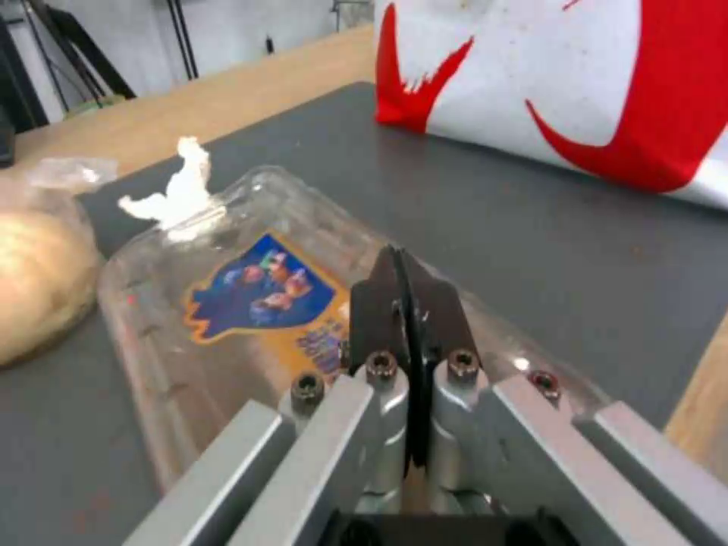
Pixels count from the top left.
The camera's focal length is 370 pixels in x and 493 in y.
Input: Can you tell how much farther the camera is from point x=276, y=187 than from point x=395, y=384?
[1] 2 inches
[2] 8 inches
[3] 4 inches
[4] 1 inch
Output: [2]
Input: Can you tell how much farther the camera is from point x=532, y=49 than from point x=216, y=381?
[1] 1 inch
[2] 2 inches
Output: [2]
Input: Can you tell how much farther the camera is from point x=390, y=72 than from point x=572, y=437?
[1] 10 inches
[2] 39 inches
[3] 20 inches
[4] 5 inches
Output: [1]
Input: How far are point x=276, y=187 and point x=696, y=429 from each other?
[1] 5 inches
[2] 10 inches
[3] 21 inches
[4] 3 inches
Output: [2]
Input: Please compute the straight-line distance between point x=532, y=49 and point x=395, y=384.
[1] 5 inches
[2] 13 inches
[3] 8 inches
Output: [3]
Input: How far is point x=696, y=429 from me, looking through this camera?
[1] 1 inch
[2] 3 inches
[3] 5 inches
Output: [3]
